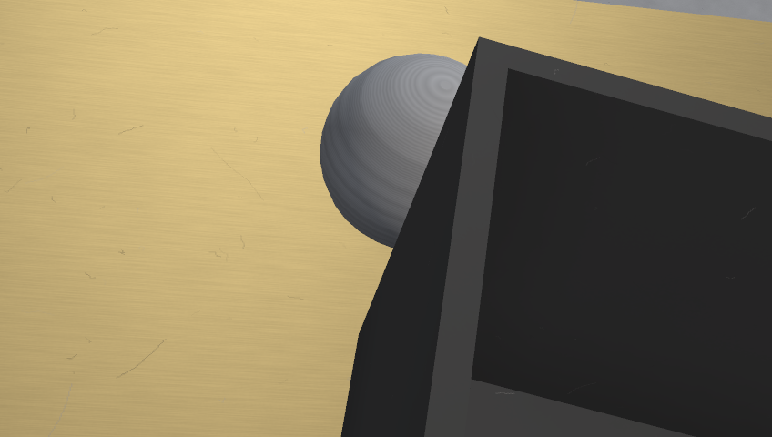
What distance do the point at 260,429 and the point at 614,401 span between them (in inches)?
3.94

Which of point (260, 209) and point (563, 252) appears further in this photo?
point (260, 209)

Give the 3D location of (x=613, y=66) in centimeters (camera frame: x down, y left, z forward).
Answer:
(-5.1, -7.6, 62.0)

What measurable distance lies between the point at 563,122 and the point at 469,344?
0.278 ft

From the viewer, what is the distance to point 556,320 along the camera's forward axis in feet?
1.621

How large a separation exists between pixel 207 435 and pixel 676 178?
141 mm

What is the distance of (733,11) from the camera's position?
190.4cm

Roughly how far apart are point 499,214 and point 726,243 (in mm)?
57

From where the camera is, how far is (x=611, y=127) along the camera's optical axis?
439 mm

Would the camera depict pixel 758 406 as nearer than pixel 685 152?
No

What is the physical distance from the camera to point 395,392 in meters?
0.414

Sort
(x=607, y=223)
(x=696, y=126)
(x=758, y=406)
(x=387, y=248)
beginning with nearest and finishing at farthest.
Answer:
(x=696, y=126) → (x=607, y=223) → (x=758, y=406) → (x=387, y=248)

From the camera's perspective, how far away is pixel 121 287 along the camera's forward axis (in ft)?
1.681

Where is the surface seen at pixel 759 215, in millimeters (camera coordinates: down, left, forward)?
(-1, -92, 455)

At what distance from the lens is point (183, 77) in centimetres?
56.8

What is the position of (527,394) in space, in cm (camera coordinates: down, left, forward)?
(4.9, -4.0, 52.0)

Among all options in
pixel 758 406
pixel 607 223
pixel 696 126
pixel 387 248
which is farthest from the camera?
pixel 387 248

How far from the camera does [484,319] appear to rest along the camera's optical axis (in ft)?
1.633

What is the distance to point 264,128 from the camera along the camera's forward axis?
563 millimetres

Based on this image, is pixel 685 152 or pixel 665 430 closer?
pixel 685 152

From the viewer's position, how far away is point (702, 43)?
0.639m

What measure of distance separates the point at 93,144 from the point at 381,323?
0.391 ft
